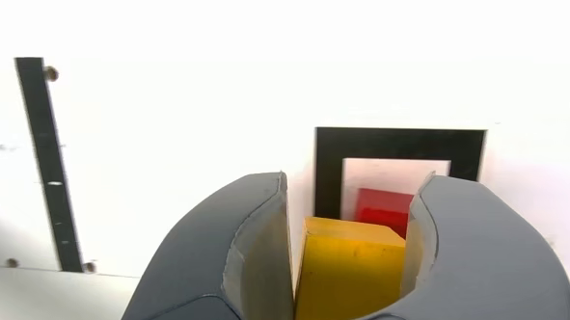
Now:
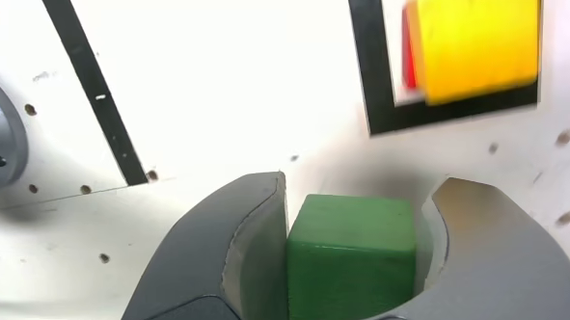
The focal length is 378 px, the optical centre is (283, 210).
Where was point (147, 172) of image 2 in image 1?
[85, 262]
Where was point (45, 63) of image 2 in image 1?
[5, 137]
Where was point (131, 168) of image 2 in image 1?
[69, 255]
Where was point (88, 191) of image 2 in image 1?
[15, 265]
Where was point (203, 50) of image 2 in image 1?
[170, 171]
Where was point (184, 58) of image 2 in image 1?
[150, 173]
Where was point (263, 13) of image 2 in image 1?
[234, 157]
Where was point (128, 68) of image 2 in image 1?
[91, 166]
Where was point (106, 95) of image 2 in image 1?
[61, 183]
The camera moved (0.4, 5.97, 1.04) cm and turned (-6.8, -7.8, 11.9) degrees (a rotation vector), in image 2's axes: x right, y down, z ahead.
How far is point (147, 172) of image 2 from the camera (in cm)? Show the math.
Match in image 1: (85, 262)
Lens distortion: small
Without the rotation = (85, 262) rotated by (6.8, 7.8, -11.9) degrees = (158, 247)
Parallax in y = 247 − 172 = 75 px
Pixels from centre = 247 − 210 = 37 px
Depth = (focal length × move down − pixels from centre × move ahead) ÷ parallax = (378 × 5.97 − 37 × 1.04) ÷ 75 = (2256.66 − 38.48) ÷ 75 = 2218.18 ÷ 75 = 29.6 cm
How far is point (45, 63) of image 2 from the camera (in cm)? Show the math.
Match in image 1: (5, 137)
Lens distortion: small
Without the rotation = (5, 137) rotated by (6.8, 7.8, -11.9) degrees = (60, 149)
Parallax in y = 149 − 63 = 86 px
Pixels from centre = 149 − 210 = -61 px
Depth = (focal length × move down − pixels from centre × move ahead) ÷ parallax = (378 × 5.97 − (-61) × 1.04) ÷ 86 = (2256.66 − (-63.44)) ÷ 86 = 2320.1 ÷ 86 = 27.0 cm
